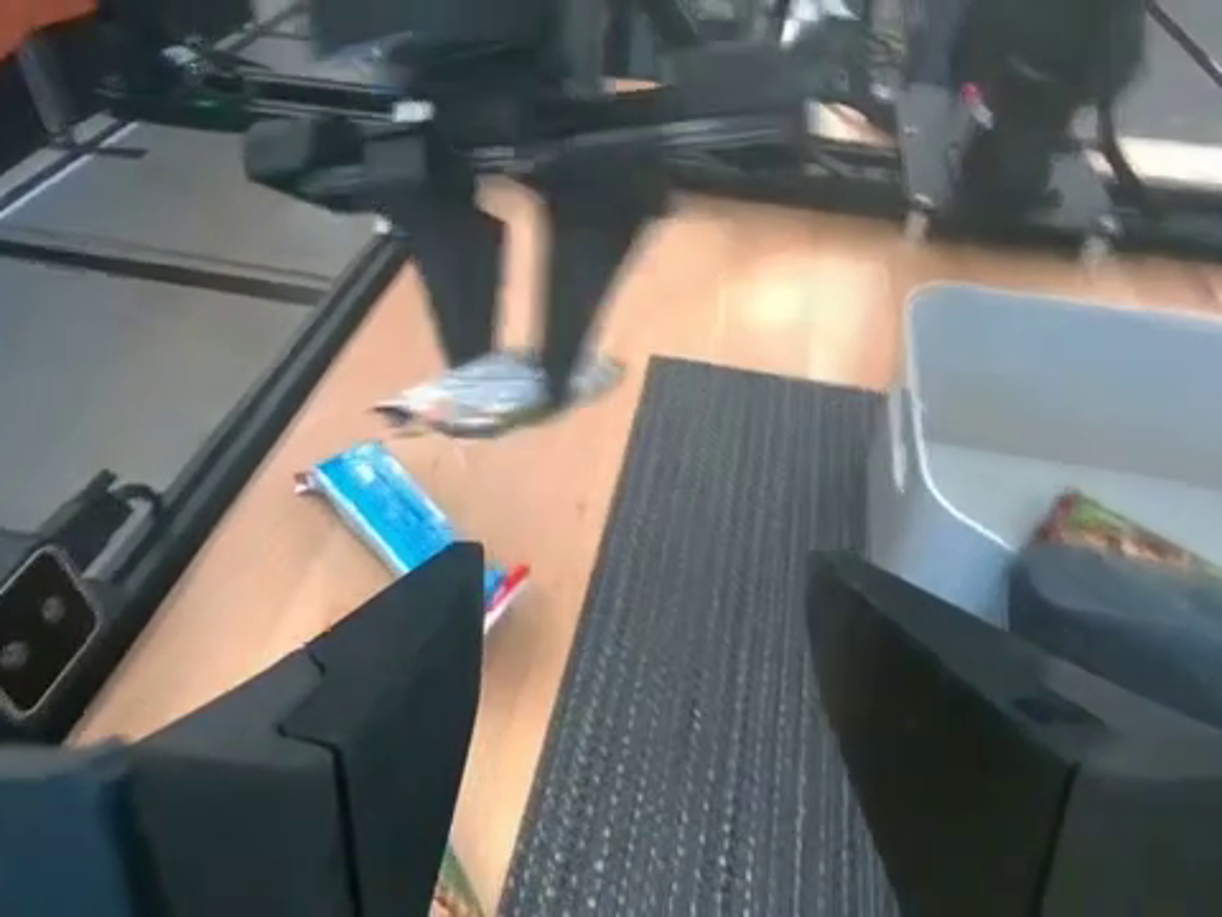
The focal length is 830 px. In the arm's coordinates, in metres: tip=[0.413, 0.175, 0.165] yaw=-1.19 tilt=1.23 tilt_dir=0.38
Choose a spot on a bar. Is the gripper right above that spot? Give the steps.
Bar: pixel (487, 385)
Going straight down, the gripper lands: below the picture
Error right in the picture ≈ -0.038 m
Error up in the picture ≈ 0.138 m
Picture right, in the arm's axes = (cos(yaw), sin(yaw)) = (cos(-1.19), sin(-1.19)) = (0.372, -0.928)
Picture up, in the arm's axes = (-sin(yaw), cos(yaw)) = (0.928, 0.372)
Move = error right × picture right + error up × picture up = -0.038 × (0.372, -0.928) + 0.138 × (0.928, 0.372) = (0.114, 0.087) m
New position = tip + move = (0.413, 0.175) + (0.114, 0.087) = (0.527, 0.262) m
Distance to move = √(0.114² + 0.087²) = 0.143 m
Lined up (within 0.02 m)? 0.143 ≥ 0.02, so no
